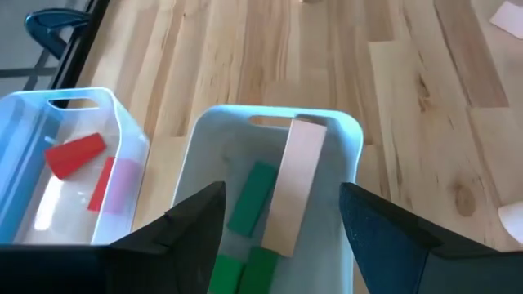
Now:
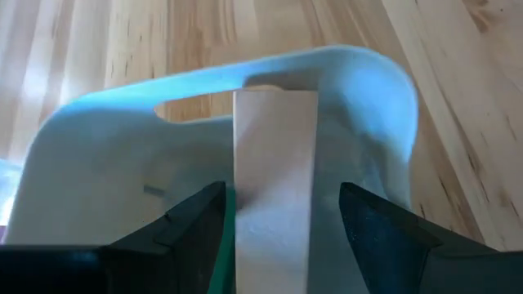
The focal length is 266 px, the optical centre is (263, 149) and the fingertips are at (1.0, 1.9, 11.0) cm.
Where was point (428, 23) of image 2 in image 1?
[396, 99]
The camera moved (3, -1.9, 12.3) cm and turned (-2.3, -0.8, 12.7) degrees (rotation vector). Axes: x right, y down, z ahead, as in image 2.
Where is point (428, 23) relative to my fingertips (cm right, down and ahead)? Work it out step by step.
Same point in image 1: (396, 99)
Lens distortion: small
With the camera's turn undone = (396, 99) rotated by (2.3, 0.8, -12.7) degrees = (386, 59)
Parallax in x = 386 − 428 = -42 px
Pixels from centre = 386 − 263 = 123 px
Depth = (focal length × move right − pixels from centre × move ahead) / parallax = (266 × 3 − 123 × 12.3) / (-42) = (798 − 1512.9) / (-42) = -714.9 / (-42) = 17.0 cm
Right of the camera ≈ 10.7 cm
Down from the camera ≈ -8.2 cm
From the fingertips = (right, down, depth) − fingertips = (10.7, -8.2, 17.0) − (1.0, 1.9, 11.0) = (9.7, -10.1, 6.0) cm
Is that point where the fingertips would close? no
